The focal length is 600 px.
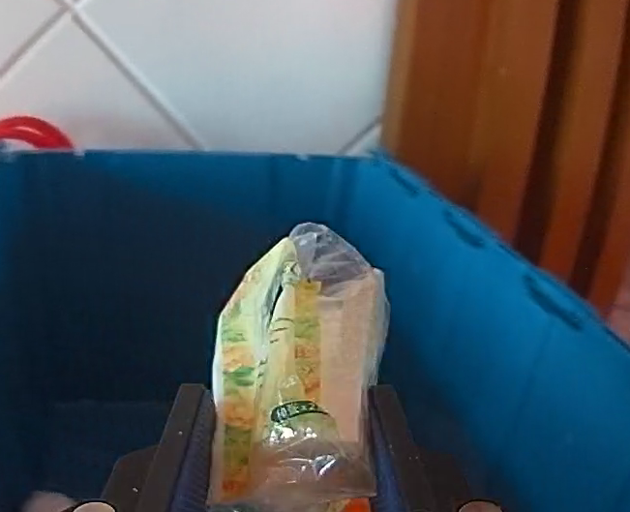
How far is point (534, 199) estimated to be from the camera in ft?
2.842

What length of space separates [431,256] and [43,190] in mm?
377

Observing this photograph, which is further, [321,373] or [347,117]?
[347,117]

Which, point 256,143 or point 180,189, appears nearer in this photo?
point 180,189

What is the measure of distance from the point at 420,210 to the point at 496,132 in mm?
348

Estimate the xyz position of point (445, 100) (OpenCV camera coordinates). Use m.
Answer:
(0.177, -0.208, 0.772)

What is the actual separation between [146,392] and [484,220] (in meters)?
0.516

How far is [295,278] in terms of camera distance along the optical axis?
13.5 centimetres

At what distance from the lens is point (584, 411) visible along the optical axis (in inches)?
12.10

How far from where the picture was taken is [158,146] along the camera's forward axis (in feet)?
2.586

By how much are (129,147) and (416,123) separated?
388mm

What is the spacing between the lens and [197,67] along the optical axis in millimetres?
761

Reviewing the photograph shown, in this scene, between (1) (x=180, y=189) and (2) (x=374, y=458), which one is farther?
(1) (x=180, y=189)

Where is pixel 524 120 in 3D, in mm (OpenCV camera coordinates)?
(291, -186, 780)

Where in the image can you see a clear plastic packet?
(294, 370)

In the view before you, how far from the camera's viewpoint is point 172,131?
0.785 m

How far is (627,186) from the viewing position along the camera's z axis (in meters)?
0.889

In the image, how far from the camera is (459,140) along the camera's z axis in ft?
2.641
